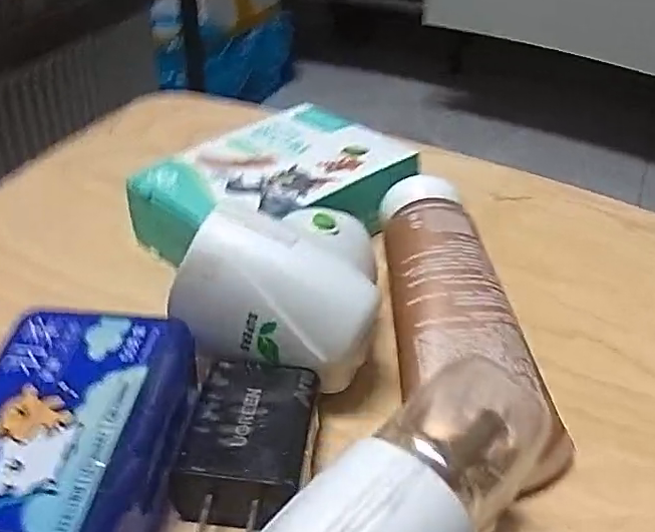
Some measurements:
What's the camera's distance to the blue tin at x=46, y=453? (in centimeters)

Measured from the camera, the blue tin at x=46, y=453 is 16.7 cm away.

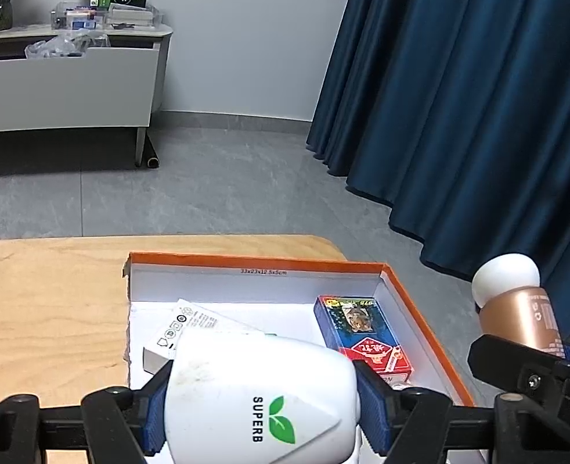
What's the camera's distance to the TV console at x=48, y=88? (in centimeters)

Measured from the camera, the TV console at x=48, y=88 is 99.7 cm away.

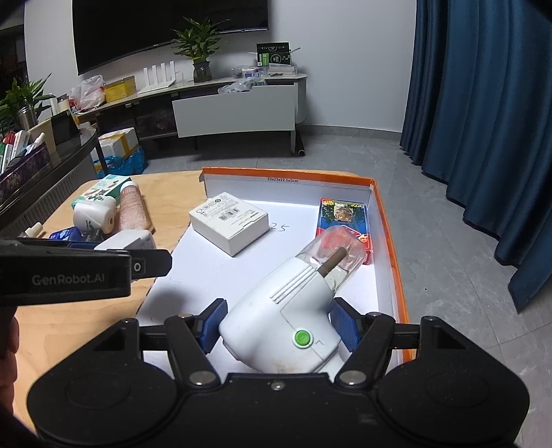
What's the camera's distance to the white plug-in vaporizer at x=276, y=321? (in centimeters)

Measured from the camera, the white plug-in vaporizer at x=276, y=321 is 10.4 cm away.

